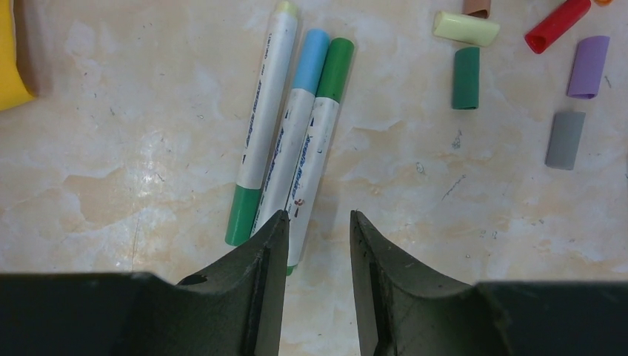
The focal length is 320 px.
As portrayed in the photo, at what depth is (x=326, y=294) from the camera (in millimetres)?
174

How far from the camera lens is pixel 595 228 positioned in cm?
18.1

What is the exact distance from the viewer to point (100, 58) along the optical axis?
6.26 inches

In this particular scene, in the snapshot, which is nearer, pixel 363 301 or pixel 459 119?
pixel 363 301

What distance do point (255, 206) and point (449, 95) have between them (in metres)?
0.117

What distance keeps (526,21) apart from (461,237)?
122 millimetres

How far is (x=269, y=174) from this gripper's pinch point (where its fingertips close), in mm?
34

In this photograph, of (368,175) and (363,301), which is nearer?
(363,301)

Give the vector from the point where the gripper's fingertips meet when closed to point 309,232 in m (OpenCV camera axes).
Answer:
(-0.005, 0.010, 0.022)

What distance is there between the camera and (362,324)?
10.3 centimetres

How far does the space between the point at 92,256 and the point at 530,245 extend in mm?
238

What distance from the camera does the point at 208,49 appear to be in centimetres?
16.2

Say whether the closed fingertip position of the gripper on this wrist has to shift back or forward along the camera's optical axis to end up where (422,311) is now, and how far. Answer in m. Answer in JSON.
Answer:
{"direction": "back", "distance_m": 0.103}

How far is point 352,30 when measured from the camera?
0.543ft

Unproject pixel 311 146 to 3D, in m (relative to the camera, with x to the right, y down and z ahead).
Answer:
(-0.004, -0.016, 0.158)

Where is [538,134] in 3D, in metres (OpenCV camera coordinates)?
(0.121, -0.024, 0.175)

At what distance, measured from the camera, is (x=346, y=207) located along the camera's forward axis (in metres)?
0.172

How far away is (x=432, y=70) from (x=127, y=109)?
16.0cm

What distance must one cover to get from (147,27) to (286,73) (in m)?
0.074

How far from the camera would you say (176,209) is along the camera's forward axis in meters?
0.166

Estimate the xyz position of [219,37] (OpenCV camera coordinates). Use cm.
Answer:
(-5.1, -7.1, 16.2)

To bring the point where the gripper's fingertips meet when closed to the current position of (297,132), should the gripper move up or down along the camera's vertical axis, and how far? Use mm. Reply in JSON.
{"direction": "up", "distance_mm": 42}

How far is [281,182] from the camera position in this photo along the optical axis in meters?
0.159

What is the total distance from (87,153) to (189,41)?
77 millimetres
